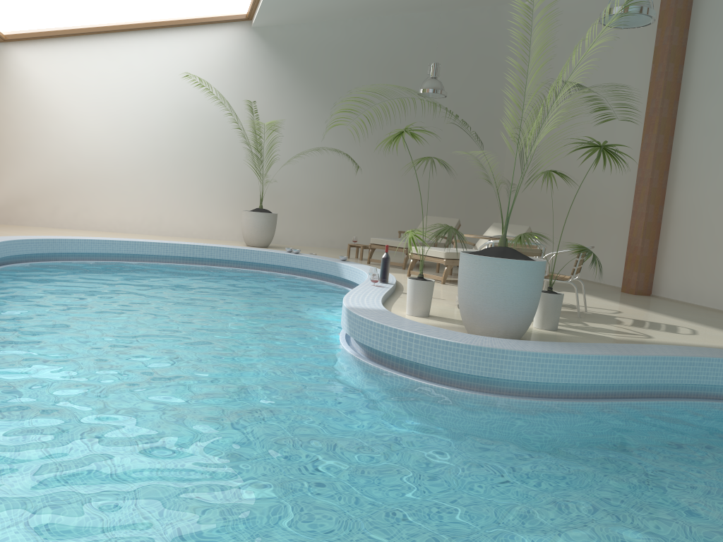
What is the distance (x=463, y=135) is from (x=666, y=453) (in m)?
10.8

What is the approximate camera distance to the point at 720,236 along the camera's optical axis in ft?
26.8

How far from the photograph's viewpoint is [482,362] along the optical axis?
418cm

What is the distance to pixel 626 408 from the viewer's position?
422 cm

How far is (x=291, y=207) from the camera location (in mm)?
12676

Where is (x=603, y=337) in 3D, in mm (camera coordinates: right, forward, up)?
(2073, 5366, -572)

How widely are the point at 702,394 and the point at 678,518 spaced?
2344mm

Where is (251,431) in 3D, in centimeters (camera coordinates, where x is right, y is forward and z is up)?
(-56, 318, -81)

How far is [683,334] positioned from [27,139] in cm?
1091

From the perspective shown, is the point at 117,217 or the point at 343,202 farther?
the point at 343,202

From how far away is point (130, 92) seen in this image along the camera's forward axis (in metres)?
11.6

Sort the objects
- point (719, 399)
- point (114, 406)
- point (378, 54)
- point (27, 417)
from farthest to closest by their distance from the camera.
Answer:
point (378, 54), point (719, 399), point (114, 406), point (27, 417)

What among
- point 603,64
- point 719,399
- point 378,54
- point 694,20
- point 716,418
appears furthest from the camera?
point 378,54

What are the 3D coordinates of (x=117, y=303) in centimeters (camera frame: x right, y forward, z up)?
(-244, 625, -32)

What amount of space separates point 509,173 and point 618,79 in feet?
11.9

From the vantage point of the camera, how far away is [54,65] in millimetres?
11223

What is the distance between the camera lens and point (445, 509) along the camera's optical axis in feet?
8.30

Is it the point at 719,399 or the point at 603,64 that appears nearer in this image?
the point at 719,399

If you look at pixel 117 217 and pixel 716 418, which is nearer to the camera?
pixel 716 418

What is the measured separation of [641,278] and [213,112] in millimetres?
8157

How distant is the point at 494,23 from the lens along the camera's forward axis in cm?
1336

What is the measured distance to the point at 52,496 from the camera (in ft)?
7.70

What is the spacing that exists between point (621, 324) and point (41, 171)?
10140mm
